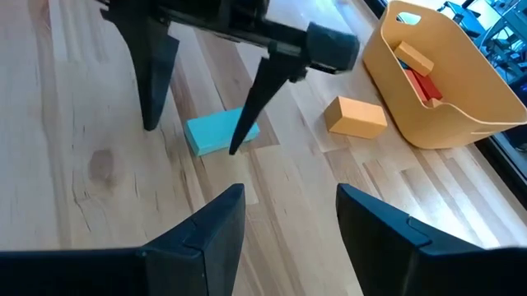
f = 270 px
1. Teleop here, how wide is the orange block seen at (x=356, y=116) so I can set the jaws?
roughly 4.0 centimetres
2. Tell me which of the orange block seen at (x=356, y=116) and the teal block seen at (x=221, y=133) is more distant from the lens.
The orange block.
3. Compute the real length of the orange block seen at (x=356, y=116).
It comes to about 7.0 centimetres.
